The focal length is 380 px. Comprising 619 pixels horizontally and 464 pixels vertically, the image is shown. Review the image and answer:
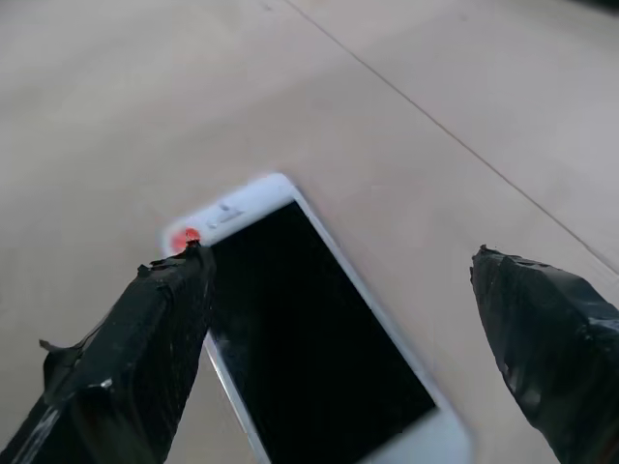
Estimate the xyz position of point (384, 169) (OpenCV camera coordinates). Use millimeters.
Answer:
(33, -25, 157)

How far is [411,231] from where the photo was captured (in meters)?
0.140

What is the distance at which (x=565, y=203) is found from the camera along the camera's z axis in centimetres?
14.2

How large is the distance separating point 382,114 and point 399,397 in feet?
0.396

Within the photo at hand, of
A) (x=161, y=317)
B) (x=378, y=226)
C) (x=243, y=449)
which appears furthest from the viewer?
(x=378, y=226)

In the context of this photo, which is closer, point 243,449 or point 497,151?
point 243,449

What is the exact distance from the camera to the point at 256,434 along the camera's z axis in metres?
0.110

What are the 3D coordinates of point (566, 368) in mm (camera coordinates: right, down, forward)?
(44, 23, 64)

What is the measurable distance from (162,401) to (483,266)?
0.076 m

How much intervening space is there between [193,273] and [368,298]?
0.066 metres

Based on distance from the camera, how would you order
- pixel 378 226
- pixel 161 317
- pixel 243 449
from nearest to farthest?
1. pixel 161 317
2. pixel 243 449
3. pixel 378 226

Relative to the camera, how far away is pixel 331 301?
0.434 feet

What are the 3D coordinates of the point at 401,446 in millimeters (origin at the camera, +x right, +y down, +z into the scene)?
(27, 60, 105)

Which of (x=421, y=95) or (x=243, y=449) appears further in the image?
(x=421, y=95)

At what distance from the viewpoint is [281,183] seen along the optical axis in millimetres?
159

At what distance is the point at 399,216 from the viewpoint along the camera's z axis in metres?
0.144

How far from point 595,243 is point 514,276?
0.080 meters

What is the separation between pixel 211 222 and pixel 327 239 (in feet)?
0.154

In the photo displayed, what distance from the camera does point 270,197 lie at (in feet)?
0.512

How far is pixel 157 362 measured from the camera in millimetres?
63

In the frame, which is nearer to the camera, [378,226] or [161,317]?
[161,317]

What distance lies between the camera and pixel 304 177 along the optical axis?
0.520ft

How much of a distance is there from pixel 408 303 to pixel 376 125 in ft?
0.276
